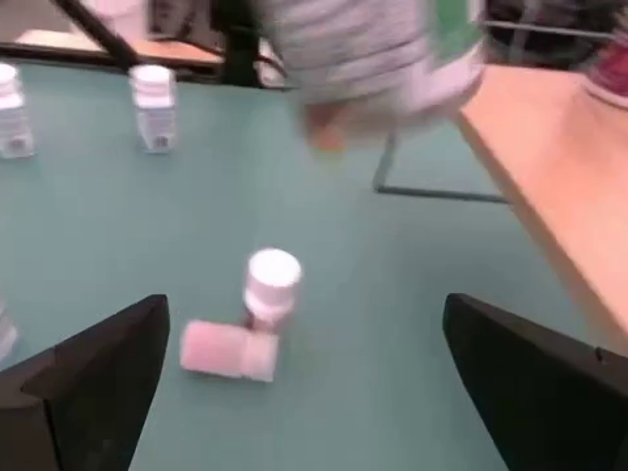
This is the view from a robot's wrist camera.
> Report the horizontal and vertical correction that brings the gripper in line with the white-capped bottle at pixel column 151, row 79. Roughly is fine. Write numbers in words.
one hundred twenty-seven millimetres to the left and fifty-six millimetres up
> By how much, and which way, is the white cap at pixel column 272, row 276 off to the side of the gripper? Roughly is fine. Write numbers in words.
six millimetres to the left
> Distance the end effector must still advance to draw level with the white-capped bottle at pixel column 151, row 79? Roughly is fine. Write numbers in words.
three hundred sixty-three millimetres
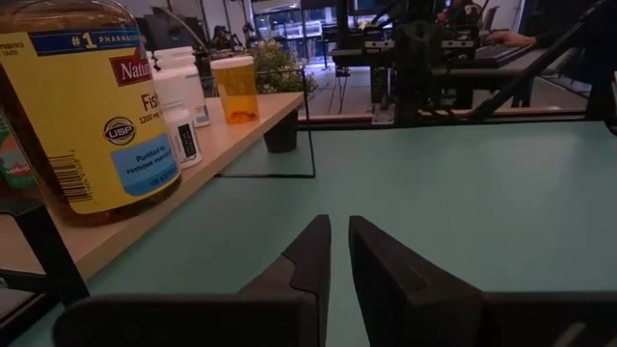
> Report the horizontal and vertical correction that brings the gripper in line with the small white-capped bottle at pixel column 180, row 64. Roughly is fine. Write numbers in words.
one hundred forty-eight millimetres to the left and fifty-five millimetres up
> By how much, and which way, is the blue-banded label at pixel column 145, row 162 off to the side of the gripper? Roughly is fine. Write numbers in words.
one hundred two millimetres to the left
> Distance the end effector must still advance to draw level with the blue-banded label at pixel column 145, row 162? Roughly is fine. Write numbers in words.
sixty-seven millimetres
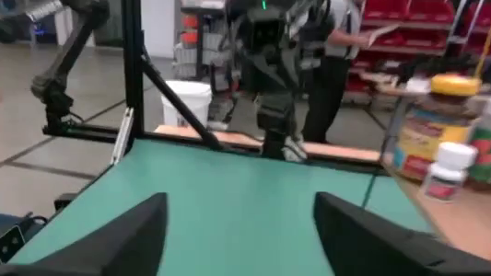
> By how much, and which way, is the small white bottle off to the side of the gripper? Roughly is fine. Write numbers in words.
two hundred sixty-seven millimetres to the right
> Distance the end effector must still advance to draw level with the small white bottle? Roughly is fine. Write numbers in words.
two hundred eighteen millimetres
